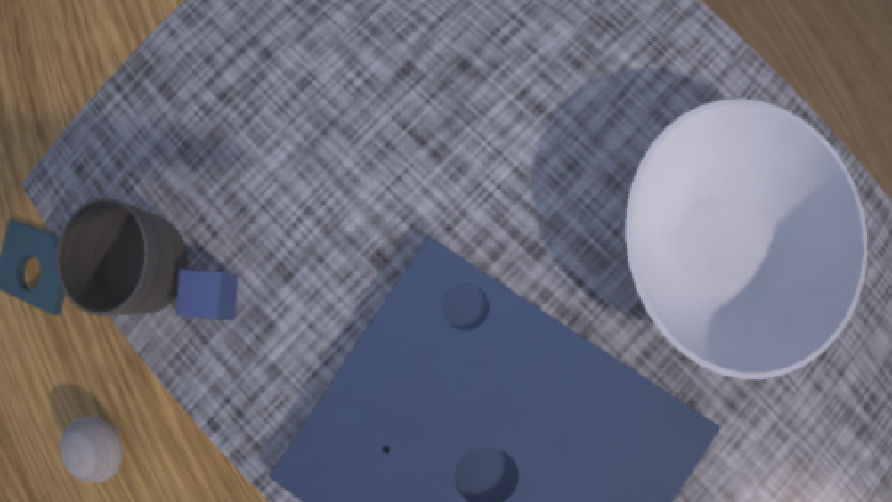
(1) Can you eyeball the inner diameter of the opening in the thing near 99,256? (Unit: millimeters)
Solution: 58
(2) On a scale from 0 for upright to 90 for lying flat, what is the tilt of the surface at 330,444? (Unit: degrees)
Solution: 90
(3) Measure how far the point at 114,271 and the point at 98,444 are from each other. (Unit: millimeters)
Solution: 103
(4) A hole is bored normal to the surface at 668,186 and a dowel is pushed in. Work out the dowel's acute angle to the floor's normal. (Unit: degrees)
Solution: 44
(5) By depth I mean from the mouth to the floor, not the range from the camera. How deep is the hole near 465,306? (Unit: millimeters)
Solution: 4
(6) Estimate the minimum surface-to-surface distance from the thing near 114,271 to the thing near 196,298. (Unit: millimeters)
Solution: 7
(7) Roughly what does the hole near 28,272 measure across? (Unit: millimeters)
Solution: 24
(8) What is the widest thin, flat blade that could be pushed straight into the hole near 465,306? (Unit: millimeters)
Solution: 24
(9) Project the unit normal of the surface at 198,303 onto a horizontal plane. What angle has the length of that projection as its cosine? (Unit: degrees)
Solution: 90
